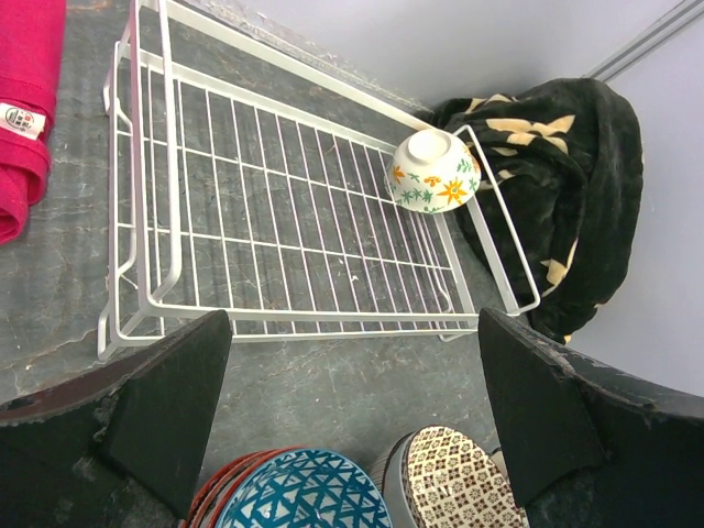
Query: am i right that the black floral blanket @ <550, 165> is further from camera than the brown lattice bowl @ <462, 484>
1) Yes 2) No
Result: 1) Yes
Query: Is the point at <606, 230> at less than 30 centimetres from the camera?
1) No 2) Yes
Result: 1) No
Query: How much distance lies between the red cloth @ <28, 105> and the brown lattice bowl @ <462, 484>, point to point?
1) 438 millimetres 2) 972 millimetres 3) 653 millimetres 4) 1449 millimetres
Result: 1) 438 millimetres
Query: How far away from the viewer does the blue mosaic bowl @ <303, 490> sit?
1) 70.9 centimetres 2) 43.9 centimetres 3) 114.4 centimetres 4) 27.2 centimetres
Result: 4) 27.2 centimetres
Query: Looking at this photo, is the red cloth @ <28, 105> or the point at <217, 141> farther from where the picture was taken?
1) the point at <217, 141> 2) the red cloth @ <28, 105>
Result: 1) the point at <217, 141>
